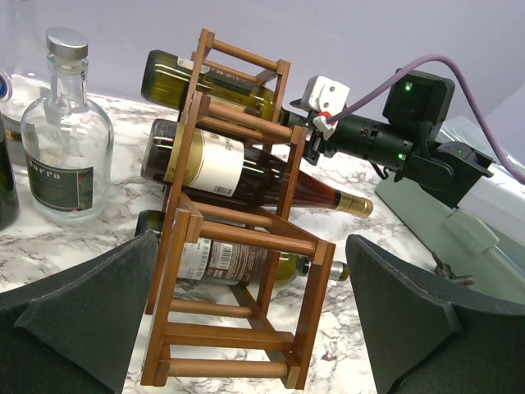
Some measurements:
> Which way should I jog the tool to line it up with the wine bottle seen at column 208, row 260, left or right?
Left.
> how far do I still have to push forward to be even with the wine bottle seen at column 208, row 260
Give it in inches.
4.0 in.
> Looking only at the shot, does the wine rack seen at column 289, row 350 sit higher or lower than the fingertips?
Lower.
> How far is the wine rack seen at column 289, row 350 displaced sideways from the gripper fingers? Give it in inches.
Right 1.1 in.
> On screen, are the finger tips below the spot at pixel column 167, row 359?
No.
